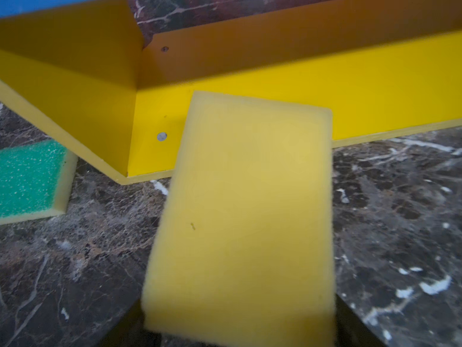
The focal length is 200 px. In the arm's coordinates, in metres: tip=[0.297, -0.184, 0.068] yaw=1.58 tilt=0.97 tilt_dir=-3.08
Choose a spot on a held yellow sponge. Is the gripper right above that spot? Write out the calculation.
Held yellow sponge: at (244, 215)
Going straight down, the gripper lands at: (234, 287)
Offset right in the image ≈ 0.005 m
Offset up in the image ≈ 0.023 m
Image right, in the arm's axes = (cos(yaw), sin(yaw)) = (cos(1.58), sin(1.58)) = (-0.009, 1.000)
Image up, in the arm's axes = (-sin(yaw), cos(yaw)) = (-1.000, -0.009)
Move = offset right × image right + offset up × image up = 0.005 × (-0.009, 1.000) + 0.023 × (-1.000, -0.009) = (-0.023, 0.005) m
New position = tip + move = (0.297, -0.184) + (-0.023, 0.005) = (0.274, -0.179) m
Distance to move = √((-0.023)² + 0.005²) = 0.024 m
Lined up (within 0.02 m)? 0.024 ≥ 0.02, so no
